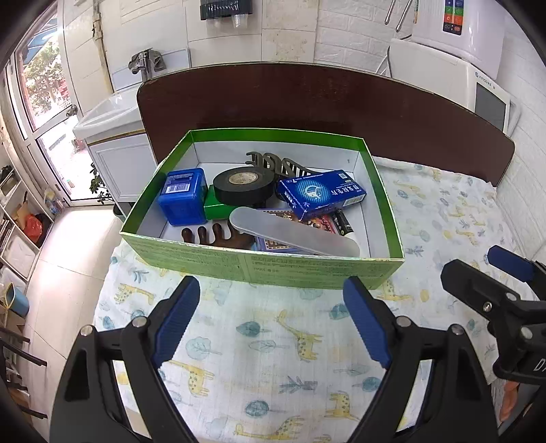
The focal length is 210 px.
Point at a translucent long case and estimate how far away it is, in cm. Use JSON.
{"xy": [293, 235], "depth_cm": 20.1}
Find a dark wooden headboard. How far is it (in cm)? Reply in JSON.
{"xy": [324, 99], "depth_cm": 28.4}
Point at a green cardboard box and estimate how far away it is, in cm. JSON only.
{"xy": [259, 269], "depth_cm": 18.3}
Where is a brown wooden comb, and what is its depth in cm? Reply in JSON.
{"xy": [218, 237], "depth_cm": 24.6}
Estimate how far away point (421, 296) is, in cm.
20.9
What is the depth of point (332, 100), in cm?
28.5
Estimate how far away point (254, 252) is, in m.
0.161
